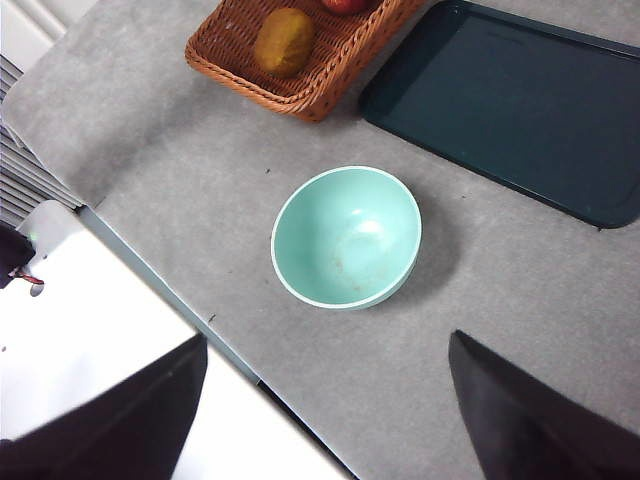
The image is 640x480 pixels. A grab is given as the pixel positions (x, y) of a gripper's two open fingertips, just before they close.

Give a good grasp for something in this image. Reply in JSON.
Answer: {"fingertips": [[356, 227], [383, 168]]}

